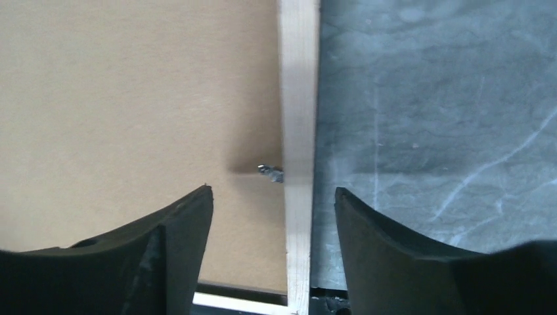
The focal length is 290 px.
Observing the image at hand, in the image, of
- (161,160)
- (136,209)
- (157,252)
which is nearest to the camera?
(157,252)

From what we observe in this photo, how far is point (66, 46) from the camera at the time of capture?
5.91 inches

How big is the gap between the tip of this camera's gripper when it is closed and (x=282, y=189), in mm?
27

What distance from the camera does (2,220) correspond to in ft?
0.795

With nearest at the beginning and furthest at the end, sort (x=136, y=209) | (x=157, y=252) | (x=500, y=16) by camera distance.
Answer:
(x=157, y=252) → (x=500, y=16) → (x=136, y=209)

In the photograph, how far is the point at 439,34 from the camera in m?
0.121

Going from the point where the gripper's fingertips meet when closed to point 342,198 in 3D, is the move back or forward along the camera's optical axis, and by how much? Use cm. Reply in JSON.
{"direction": "back", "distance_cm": 2.4}

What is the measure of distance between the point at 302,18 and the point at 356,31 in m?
0.025

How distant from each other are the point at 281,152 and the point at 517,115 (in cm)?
11.7

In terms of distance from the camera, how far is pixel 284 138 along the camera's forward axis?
5.97 inches

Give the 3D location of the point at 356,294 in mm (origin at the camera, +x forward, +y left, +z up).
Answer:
(100, -26, -49)

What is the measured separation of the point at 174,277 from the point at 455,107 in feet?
0.465

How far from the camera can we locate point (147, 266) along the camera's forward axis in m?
0.078

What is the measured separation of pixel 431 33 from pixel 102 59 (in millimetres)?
163

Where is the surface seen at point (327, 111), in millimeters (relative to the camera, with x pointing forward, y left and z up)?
(148, -23, 23)

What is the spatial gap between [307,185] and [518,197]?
11.6 cm

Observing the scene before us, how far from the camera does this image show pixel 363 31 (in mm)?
125

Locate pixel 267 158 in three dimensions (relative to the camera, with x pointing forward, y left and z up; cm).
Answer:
(16.6, 1.0, -0.1)

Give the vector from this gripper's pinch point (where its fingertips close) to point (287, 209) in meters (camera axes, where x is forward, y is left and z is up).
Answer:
(0.025, -0.008, -0.014)

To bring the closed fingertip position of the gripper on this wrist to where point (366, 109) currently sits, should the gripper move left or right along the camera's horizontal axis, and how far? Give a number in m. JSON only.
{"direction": "right", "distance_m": 0.048}

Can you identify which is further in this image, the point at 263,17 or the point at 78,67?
the point at 78,67

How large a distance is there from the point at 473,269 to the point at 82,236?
0.904 ft

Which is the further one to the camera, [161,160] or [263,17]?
[161,160]

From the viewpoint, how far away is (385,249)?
73mm

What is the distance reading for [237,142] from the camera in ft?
0.537

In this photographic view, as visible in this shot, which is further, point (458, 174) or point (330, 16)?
point (458, 174)

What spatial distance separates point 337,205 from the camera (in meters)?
0.137
